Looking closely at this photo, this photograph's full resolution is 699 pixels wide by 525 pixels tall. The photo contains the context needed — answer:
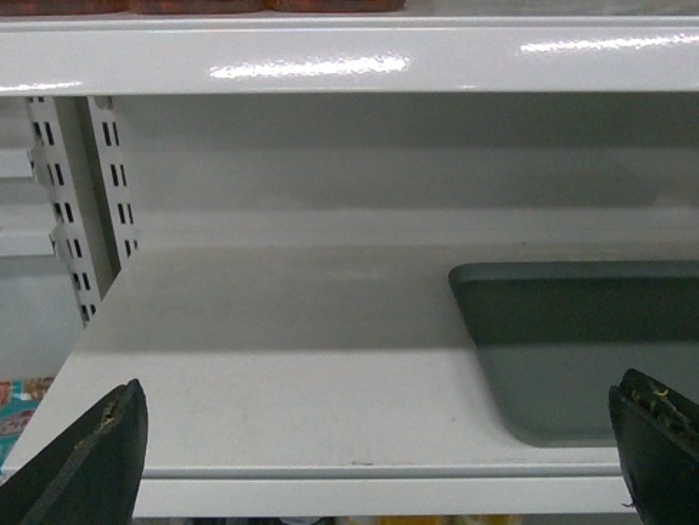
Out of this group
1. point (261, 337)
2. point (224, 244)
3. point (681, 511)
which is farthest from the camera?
point (224, 244)

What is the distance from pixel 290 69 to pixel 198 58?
0.041 metres

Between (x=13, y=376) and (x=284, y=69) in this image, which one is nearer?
(x=284, y=69)

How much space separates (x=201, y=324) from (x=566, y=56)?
1.339 ft

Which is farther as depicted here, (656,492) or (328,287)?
(328,287)

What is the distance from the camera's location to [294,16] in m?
0.270

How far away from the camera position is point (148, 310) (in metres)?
0.573

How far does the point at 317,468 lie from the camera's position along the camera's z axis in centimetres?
40.1

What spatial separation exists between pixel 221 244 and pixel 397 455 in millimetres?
373

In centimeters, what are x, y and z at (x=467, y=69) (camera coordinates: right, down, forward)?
(5.2, -8.6, 26.1)

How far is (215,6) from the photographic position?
0.272m

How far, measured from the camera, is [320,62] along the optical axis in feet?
0.842

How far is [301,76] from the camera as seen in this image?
0.258 metres

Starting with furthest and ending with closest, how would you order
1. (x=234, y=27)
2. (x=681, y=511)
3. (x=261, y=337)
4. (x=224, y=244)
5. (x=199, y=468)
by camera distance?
(x=224, y=244) → (x=261, y=337) → (x=199, y=468) → (x=234, y=27) → (x=681, y=511)

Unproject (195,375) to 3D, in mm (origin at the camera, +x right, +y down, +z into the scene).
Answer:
(-131, 96, 486)

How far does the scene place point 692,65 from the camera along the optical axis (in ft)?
0.862

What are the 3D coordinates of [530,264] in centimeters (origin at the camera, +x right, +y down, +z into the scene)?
(19.8, 0.2, 64.4)

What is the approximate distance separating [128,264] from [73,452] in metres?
0.617

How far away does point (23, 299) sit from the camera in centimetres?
70.4

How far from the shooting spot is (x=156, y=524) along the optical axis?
544 millimetres

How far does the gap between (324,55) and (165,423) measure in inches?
12.13

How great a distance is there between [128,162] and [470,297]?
403 mm

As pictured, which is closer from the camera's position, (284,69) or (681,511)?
(681,511)
